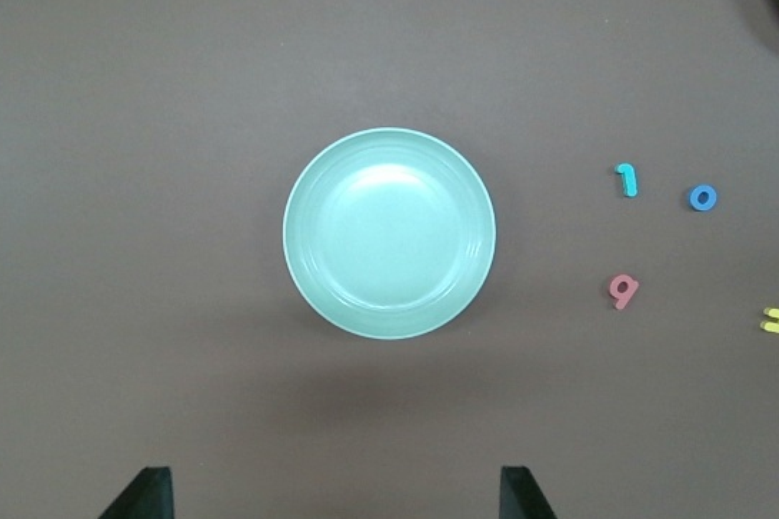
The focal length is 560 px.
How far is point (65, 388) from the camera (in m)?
0.568
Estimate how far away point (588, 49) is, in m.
0.512
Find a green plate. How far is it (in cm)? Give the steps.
Location: (389, 220)
Opposite edges: (283, 233), (495, 233)
Size in the image = 495 - 283 = 212 px
True size ~ 19.7 cm
Distance = focal length * true size / size in the image = 560 * 19.7 / 212 = 52.0 cm
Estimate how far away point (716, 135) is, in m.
0.523
